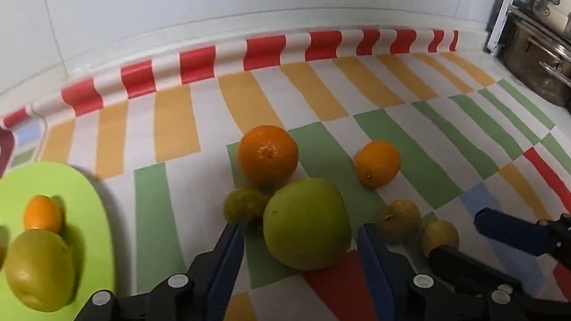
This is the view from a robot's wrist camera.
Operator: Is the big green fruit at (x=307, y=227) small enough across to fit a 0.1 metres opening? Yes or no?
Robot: Yes.
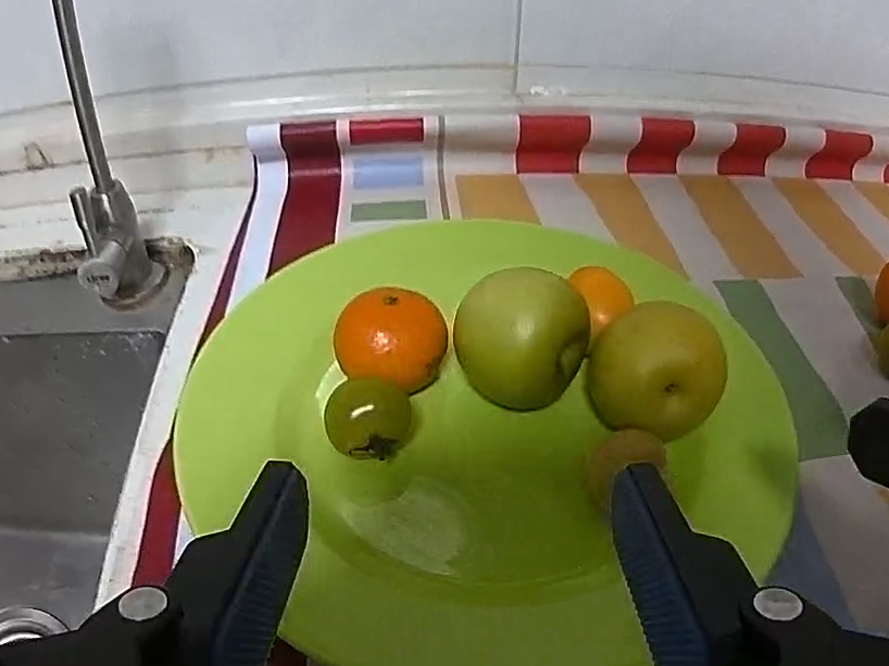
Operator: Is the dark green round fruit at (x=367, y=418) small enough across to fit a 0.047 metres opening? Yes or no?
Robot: Yes.
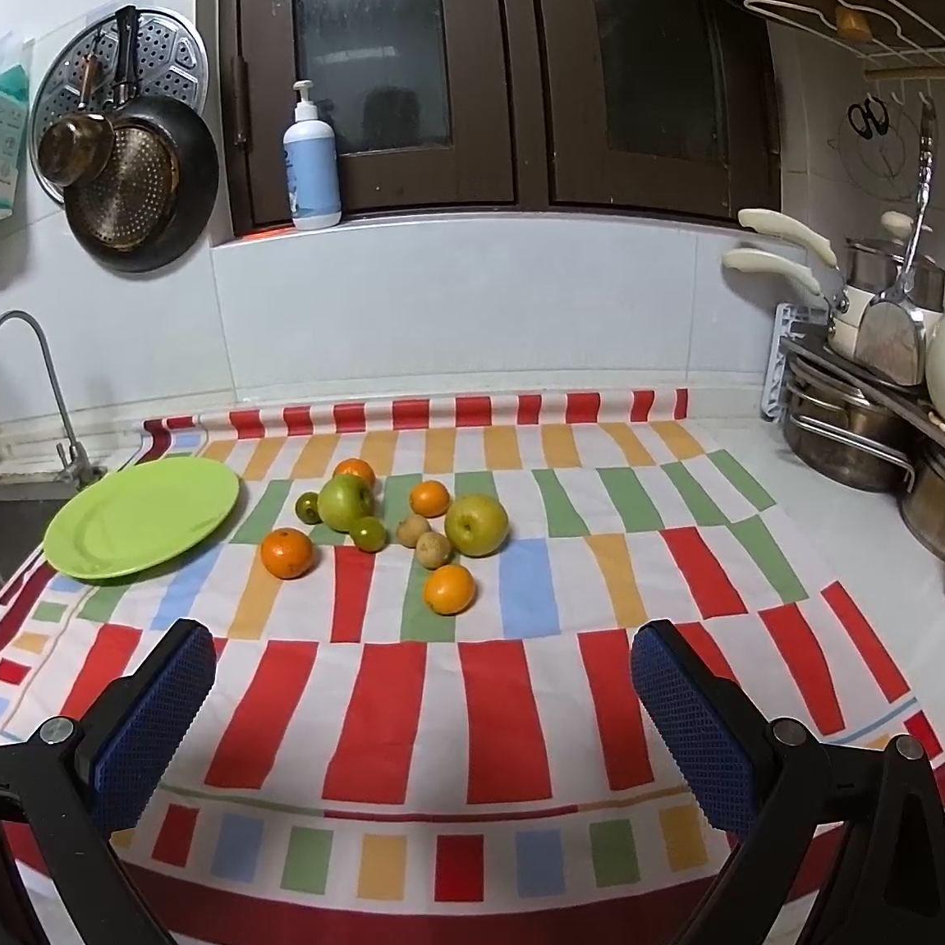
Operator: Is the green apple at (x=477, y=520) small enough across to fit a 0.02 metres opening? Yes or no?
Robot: No.
